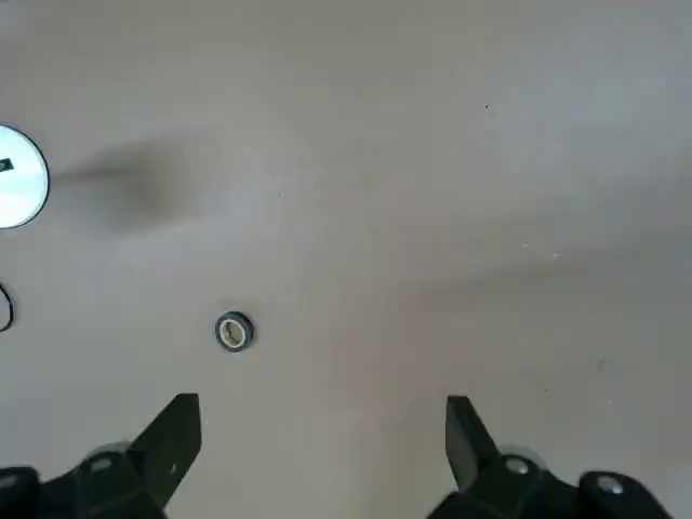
How far from the camera would you say the surface at column 387, row 233 is? Around 574 millimetres
Please estimate how far the surface at column 490, row 144 lies from the surface at column 387, row 233. Around 179 millimetres
whether the surface at column 321, row 340 is farther from the viewer than the surface at column 613, row 491
Reply YES or NO. YES
Please report the distance between the lens and the surface at column 74, row 267. Around 588 millimetres
Is the surface at column 268, row 452 less than 2000 millimetres away from where the picture was taken? Reply YES or NO. YES
Depth reading at the surface at column 478, row 161? Around 559 millimetres
Estimate how far the surface at column 613, row 491 lies from the surface at column 74, row 267 in the physical scene. Around 670 millimetres
The surface at column 490, row 144 — depth? Around 555 millimetres
